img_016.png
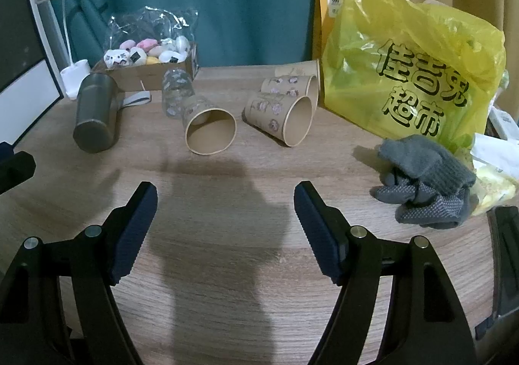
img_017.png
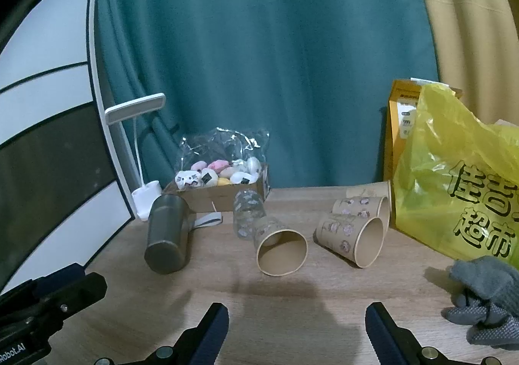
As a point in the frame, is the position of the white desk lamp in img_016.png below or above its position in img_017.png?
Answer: Above.
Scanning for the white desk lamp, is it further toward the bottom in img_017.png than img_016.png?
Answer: Yes.
